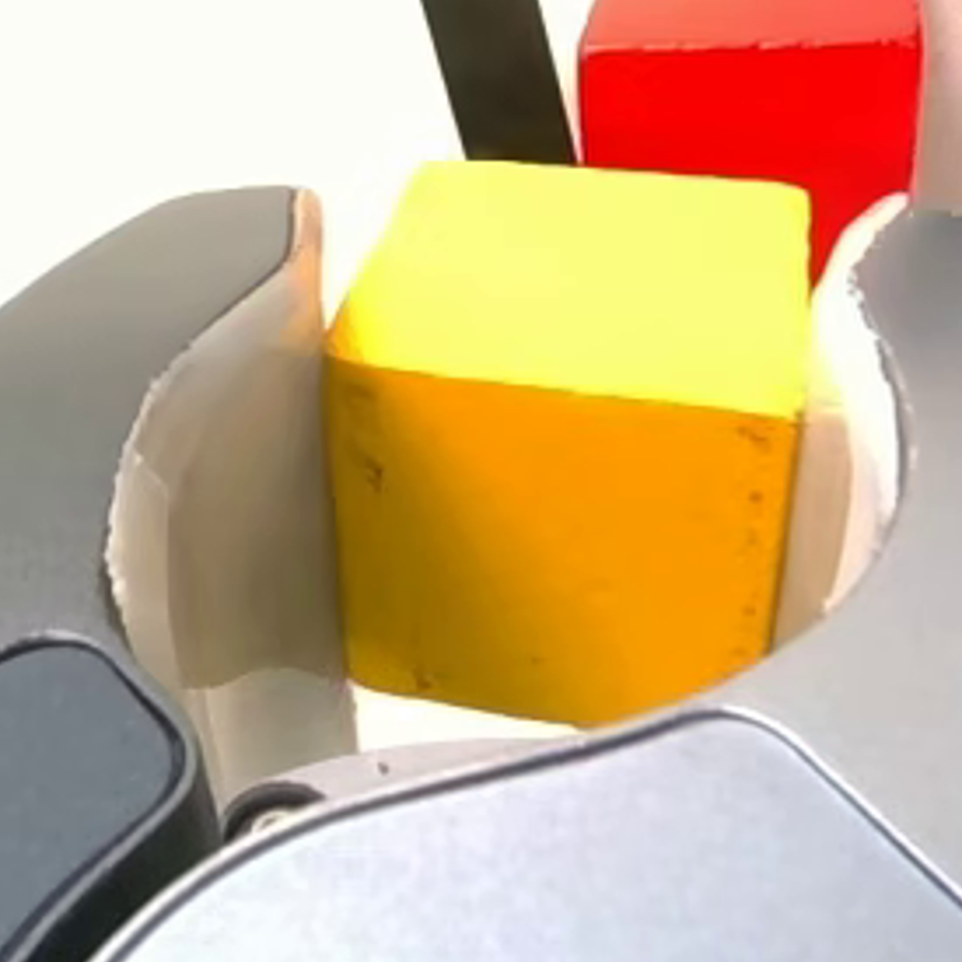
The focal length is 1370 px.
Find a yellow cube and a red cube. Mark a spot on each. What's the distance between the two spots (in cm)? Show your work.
Yellow cube: pixel (557, 540), depth ≈ 10.6 cm
Red cube: pixel (729, 57), depth ≈ 16.3 cm
Gap in the image plane ≈ 5.7 cm
Depth gap = 16.3 − 10.6 = 5.7 cm
Straight-line distance = √(gap in the image plane² + depth gap²) = √(5.7² + 5.7²) = 8.1 cm
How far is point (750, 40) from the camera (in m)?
0.163
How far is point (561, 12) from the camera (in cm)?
20.8
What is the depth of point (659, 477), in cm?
10.1
